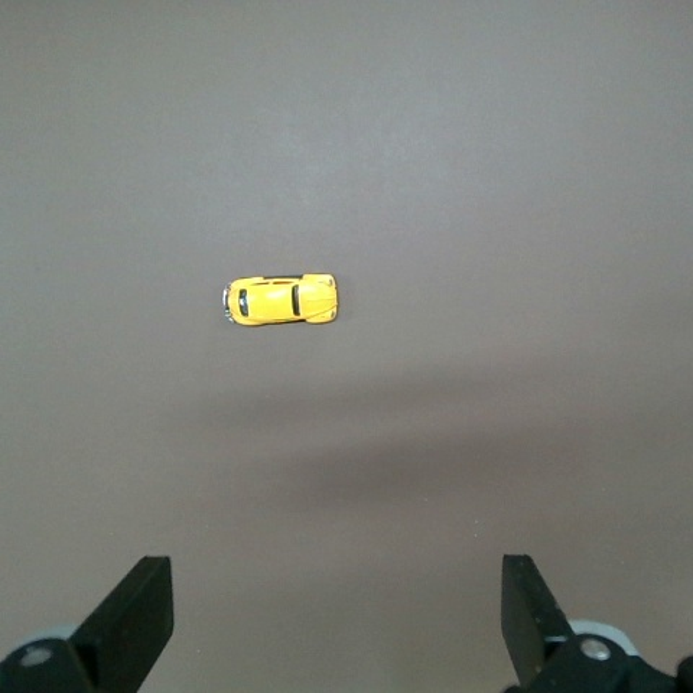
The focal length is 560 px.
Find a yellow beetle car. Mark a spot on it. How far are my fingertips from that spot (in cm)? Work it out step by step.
Where the fingertips would meet: at (338, 564), depth: about 16.4 cm
Yellow beetle car: at (298, 296), depth: about 53.6 cm
Ahead = object depth - fingertip depth = 53.6 - 16.4 = 37.2 cm
Right of the fingertips: about -6.2 cm
Down from the fingertips: about -11.6 cm
Total distance = sqrt(ahead^2 + right^2 + down^2) = sqrt(37.2^2 + (-6.2)^2 + (-11.6)^2) = 39.5 cm
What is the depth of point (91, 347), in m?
0.565
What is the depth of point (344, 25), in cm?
52.1
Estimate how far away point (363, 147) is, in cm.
54.0
